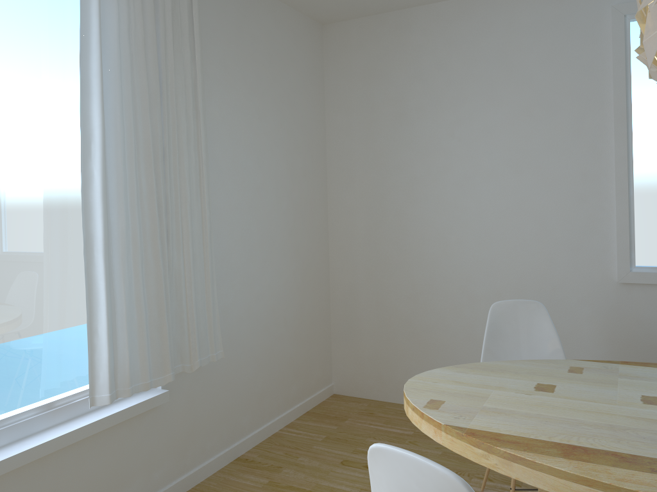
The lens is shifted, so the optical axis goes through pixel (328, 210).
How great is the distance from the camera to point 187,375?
9.24 ft

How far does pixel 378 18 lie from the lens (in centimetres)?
394

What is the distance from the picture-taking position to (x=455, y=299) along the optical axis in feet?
12.2

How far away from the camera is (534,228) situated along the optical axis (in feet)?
11.4

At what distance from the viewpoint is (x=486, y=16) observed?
3.59 metres

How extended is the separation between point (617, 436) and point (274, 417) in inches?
91.6

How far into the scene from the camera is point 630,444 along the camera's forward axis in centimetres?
151

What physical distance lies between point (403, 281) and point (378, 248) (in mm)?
283

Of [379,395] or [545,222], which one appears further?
[379,395]

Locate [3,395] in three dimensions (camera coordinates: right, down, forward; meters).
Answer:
(-1.20, 0.68, 2.09)

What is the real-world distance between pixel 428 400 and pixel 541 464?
0.51 m

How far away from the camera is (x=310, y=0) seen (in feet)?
12.0

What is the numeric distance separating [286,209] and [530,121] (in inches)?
63.4

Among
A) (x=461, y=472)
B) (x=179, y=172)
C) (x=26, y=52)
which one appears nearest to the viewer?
(x=26, y=52)

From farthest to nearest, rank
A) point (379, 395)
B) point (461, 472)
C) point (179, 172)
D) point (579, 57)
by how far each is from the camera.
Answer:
point (379, 395) → point (579, 57) → point (461, 472) → point (179, 172)

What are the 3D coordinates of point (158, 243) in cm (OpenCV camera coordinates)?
(-75, 14, 249)

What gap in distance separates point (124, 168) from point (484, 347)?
182cm

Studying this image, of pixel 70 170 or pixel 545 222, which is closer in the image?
pixel 70 170

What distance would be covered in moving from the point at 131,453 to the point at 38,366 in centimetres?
60

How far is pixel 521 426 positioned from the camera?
1.64 metres

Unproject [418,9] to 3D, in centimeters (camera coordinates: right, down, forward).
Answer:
(60, -135, 380)

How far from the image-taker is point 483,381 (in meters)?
2.07

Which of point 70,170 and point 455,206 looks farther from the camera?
point 455,206
